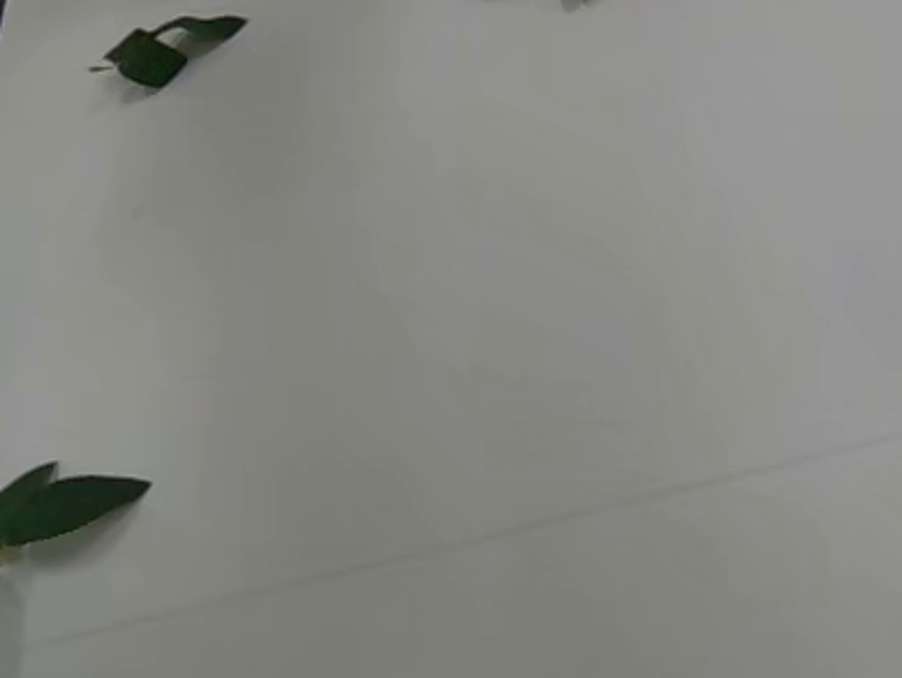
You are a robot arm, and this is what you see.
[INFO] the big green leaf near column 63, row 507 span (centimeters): 7.2
